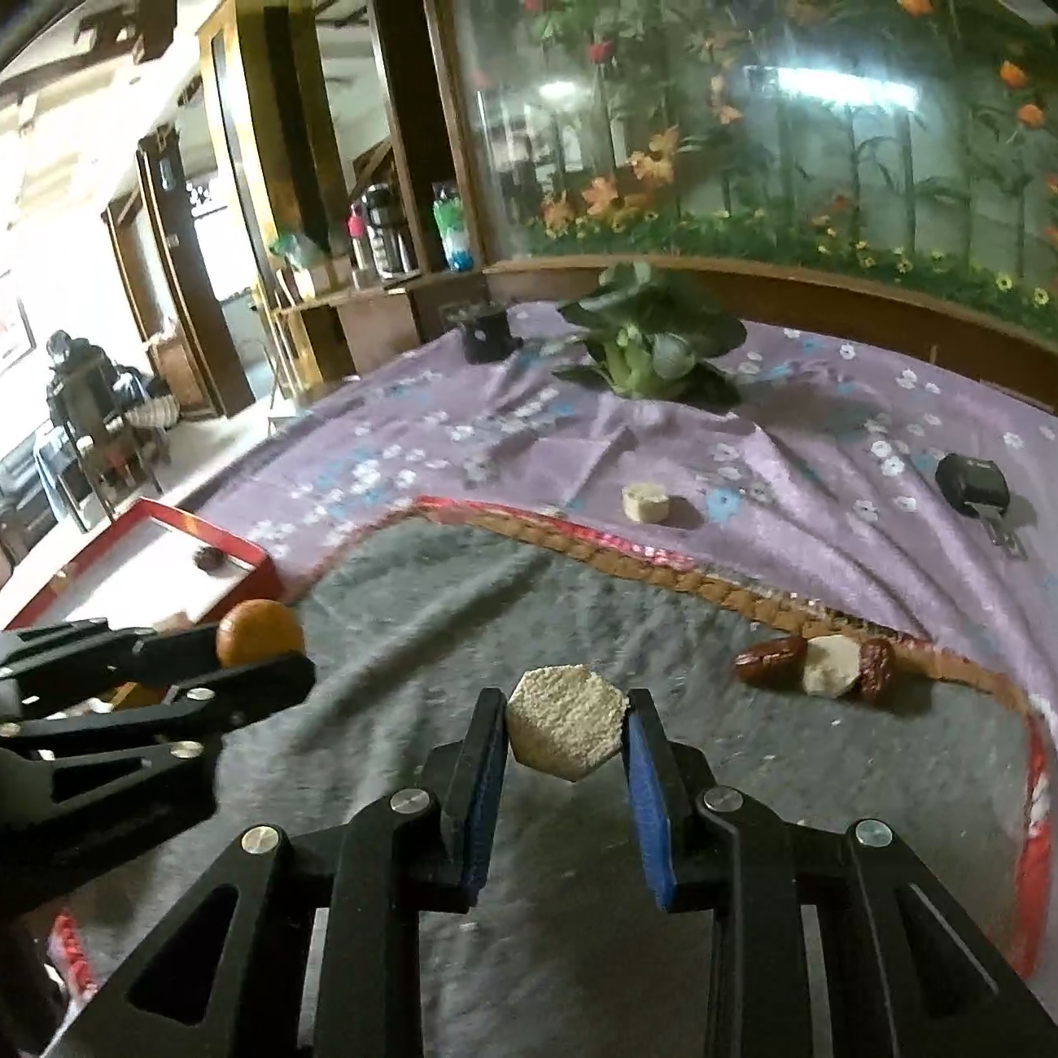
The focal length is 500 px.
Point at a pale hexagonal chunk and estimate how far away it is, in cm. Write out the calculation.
Location: (561, 714)
Edge pixels: (508, 702), (620, 738)
Size in pixels = √((620 − 508)² + (738 − 702)²) = 118 px
Real size ≈ 2.6 cm
Depth = focal length × real size ÷ size in pixels = 500 × 2.6 ÷ 118 = 11.0 cm
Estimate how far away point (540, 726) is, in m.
0.107
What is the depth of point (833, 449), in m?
0.313
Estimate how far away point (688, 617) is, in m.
0.217
